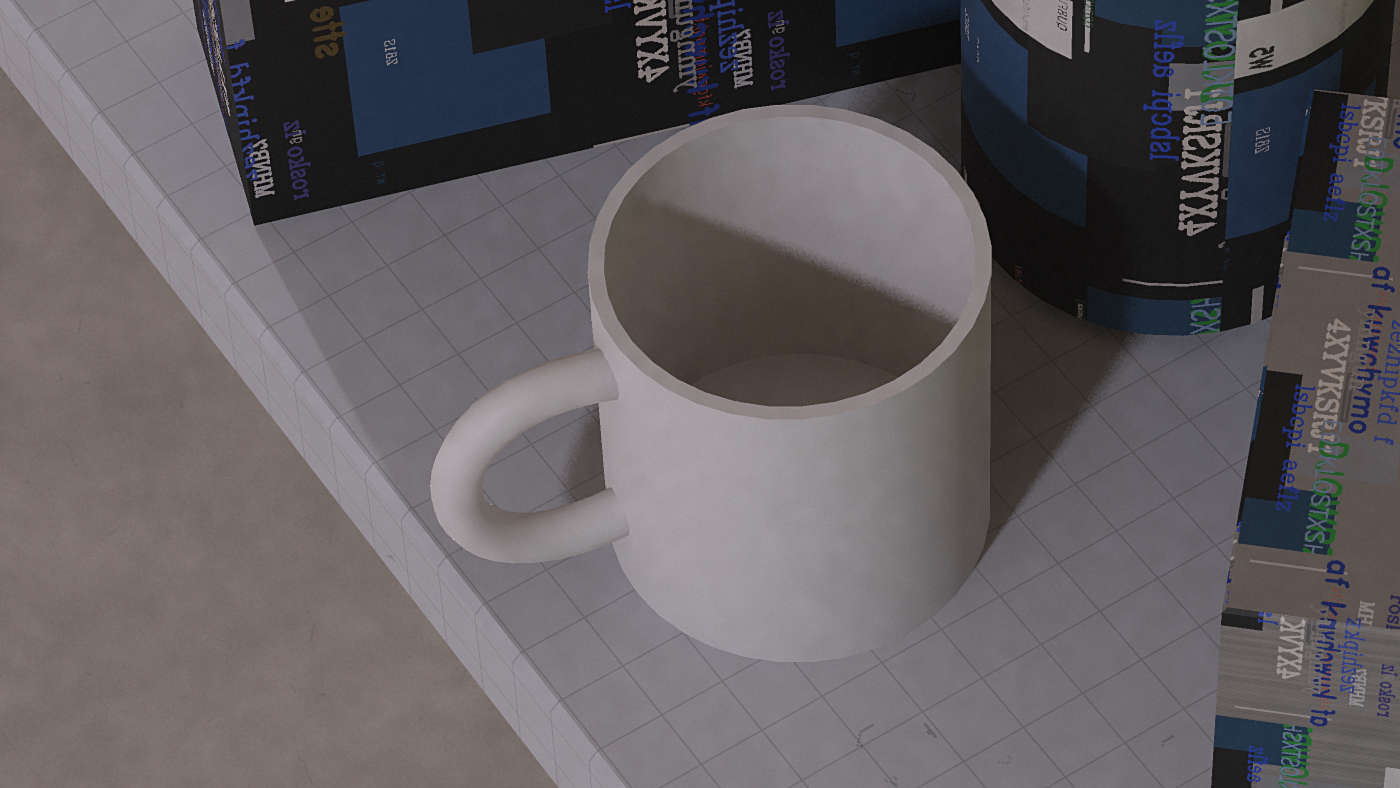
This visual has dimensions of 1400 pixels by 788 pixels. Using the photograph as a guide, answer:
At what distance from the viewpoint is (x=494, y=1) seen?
116.6 cm

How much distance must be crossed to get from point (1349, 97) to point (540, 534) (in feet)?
0.575

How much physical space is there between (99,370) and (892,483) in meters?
0.949

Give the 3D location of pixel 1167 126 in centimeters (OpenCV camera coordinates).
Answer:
(8.9, -5.1, 111.7)

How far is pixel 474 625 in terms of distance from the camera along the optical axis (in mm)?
1146

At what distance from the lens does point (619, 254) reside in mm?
1110

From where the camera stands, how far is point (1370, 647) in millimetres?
1037

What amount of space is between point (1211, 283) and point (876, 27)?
9.7cm

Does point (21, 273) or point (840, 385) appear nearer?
point (840, 385)

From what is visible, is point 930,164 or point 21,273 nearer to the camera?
point 930,164

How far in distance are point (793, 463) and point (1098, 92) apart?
9.8 centimetres

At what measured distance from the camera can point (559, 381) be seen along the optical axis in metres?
1.087

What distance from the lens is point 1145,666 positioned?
1.127m

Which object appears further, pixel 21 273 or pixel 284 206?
pixel 21 273

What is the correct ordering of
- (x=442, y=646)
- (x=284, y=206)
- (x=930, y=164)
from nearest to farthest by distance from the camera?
1. (x=930, y=164)
2. (x=284, y=206)
3. (x=442, y=646)

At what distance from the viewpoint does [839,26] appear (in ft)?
3.939

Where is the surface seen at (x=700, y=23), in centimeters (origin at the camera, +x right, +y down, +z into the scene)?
(0.0, -7.5, 118.8)

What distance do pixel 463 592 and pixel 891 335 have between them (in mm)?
99

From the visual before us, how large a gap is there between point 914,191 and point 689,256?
0.049m

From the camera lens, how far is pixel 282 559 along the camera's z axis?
1.957m

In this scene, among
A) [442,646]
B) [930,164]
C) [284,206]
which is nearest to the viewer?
[930,164]

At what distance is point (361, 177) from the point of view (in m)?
1.197

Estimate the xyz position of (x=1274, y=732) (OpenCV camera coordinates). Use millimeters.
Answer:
(105, 62, 1063)
